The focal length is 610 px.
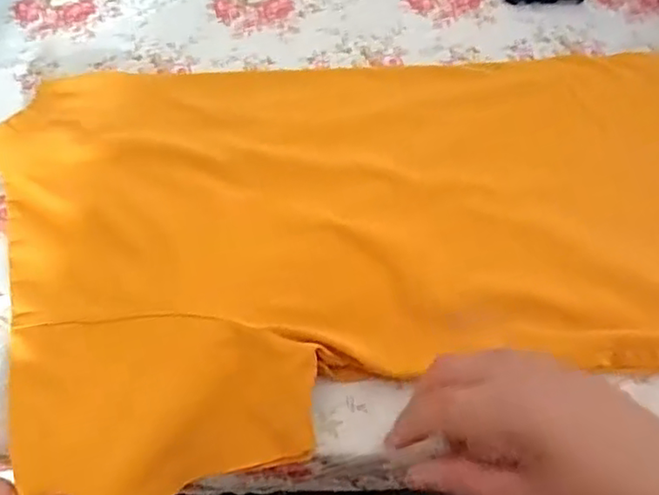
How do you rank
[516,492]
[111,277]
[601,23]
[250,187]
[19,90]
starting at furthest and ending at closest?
1. [601,23]
2. [19,90]
3. [250,187]
4. [111,277]
5. [516,492]

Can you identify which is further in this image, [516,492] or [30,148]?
[30,148]

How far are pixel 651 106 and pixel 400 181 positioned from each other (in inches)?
8.65

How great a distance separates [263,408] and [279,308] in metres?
0.062

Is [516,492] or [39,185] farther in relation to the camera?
[39,185]

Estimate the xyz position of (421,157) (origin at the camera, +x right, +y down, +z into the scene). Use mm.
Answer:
(67, -69, 456)

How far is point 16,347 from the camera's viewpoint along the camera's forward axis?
1.253 feet

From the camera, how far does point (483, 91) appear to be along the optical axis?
0.492 meters

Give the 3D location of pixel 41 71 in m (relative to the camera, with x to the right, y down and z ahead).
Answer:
(-0.246, -0.150, 0.498)

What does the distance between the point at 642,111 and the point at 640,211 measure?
0.088 meters

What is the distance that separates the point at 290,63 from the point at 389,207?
17.2cm

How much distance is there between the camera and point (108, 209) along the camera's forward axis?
0.423 m

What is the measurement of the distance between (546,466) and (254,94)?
0.329 m

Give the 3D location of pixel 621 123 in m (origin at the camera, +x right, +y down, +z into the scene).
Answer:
(0.230, -0.101, 0.491)

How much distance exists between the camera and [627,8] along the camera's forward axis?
57.4 cm

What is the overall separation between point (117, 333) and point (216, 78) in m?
0.231

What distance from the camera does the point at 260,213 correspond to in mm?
435

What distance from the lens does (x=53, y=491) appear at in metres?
0.329

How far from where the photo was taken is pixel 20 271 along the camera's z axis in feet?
1.332

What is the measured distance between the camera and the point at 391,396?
1.308 feet

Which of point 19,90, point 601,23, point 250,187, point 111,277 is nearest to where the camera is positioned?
point 111,277

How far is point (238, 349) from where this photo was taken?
383 mm
